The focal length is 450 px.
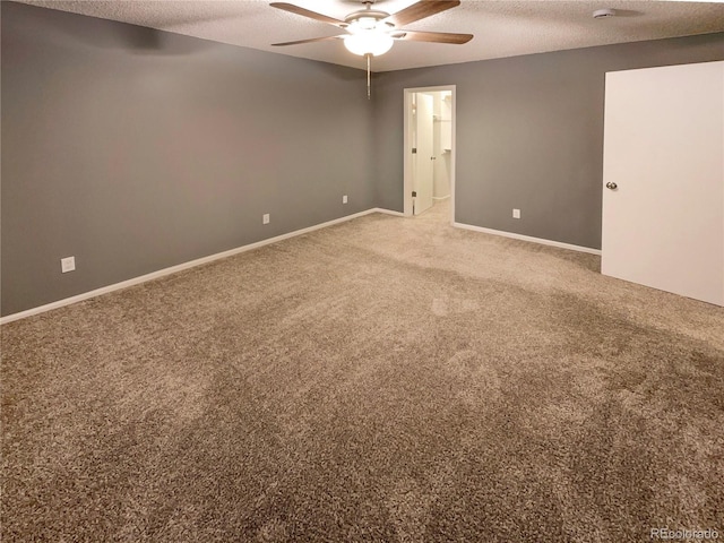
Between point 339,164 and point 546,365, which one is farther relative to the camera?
point 339,164

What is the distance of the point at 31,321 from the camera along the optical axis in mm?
3502

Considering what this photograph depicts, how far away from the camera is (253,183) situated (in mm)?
5355

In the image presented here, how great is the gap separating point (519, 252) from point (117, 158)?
4.26 meters

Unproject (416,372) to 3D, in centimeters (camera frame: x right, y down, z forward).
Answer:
(33, 61, 269)

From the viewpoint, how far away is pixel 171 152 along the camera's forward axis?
445 cm

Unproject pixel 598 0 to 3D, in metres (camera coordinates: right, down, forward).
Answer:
(1.63, -1.87, 3.08)

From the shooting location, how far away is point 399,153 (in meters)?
6.95

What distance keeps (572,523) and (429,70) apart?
5.90 metres

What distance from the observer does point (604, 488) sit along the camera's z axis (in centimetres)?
181

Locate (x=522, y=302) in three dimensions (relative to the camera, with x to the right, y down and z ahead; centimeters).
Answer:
(133, 26, 372)

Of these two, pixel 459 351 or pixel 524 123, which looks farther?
pixel 524 123

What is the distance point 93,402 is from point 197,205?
8.99 ft

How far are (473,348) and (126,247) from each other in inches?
130

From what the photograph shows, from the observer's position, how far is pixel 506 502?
5.74 ft

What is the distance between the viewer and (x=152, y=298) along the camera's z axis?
13.0 feet

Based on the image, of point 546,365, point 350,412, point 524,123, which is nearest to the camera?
point 350,412

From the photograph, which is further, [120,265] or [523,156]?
[523,156]

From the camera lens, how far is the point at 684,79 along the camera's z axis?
356 centimetres

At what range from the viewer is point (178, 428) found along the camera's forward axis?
2.23 meters

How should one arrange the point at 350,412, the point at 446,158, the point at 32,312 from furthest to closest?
the point at 446,158 → the point at 32,312 → the point at 350,412

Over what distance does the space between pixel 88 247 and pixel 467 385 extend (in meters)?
3.42

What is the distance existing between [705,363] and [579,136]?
3.09m
